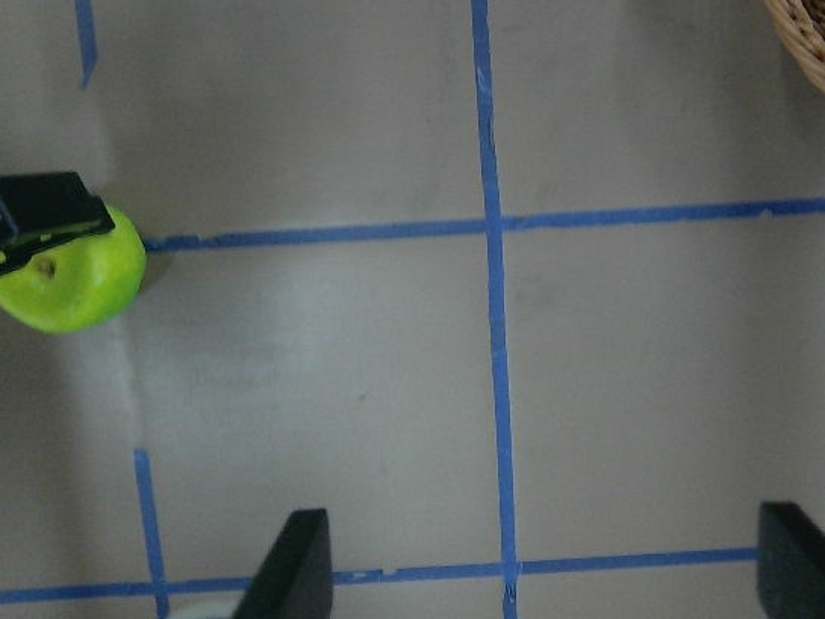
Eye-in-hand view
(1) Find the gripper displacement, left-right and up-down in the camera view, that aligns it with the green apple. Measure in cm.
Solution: left: 23.7; up: 2.9
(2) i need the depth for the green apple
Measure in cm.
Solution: 38.6
